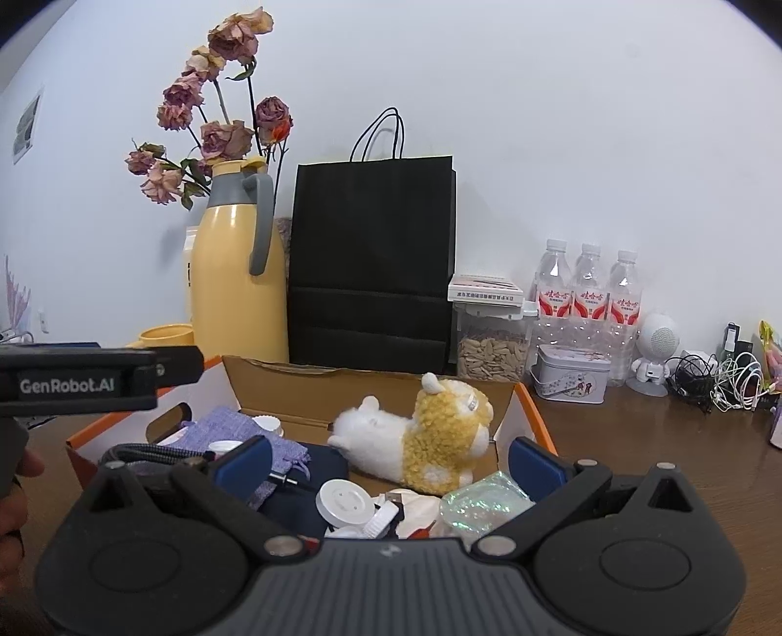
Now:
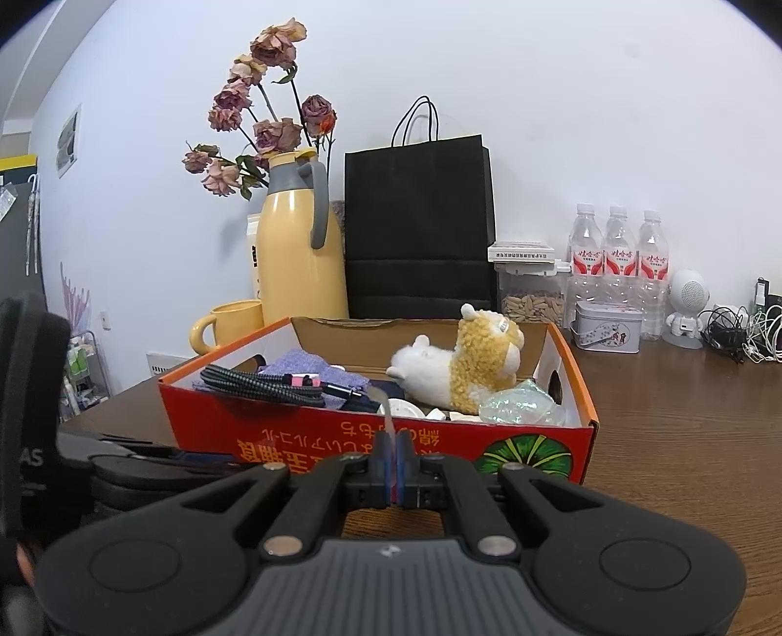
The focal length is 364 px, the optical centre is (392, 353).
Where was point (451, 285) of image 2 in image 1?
[405, 323]
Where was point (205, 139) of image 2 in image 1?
[152, 137]
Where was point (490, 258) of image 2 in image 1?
[450, 297]
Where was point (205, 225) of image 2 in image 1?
[146, 231]
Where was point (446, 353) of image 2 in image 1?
[399, 421]
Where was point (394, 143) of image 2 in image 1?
[353, 157]
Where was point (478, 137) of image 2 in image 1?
[448, 159]
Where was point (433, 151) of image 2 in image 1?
[396, 171]
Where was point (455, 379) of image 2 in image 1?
[409, 456]
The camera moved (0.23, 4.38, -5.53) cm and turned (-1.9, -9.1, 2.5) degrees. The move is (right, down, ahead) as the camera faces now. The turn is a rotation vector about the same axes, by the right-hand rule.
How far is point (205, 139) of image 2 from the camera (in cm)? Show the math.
Same point in image 1: (152, 137)
Lens distortion: too large to triangulate
Depth by eye ≈ 79.0 cm
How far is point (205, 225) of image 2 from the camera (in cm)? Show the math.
Same point in image 1: (146, 231)
Lens distortion: too large to triangulate
Depth by eye ≈ 87.8 cm
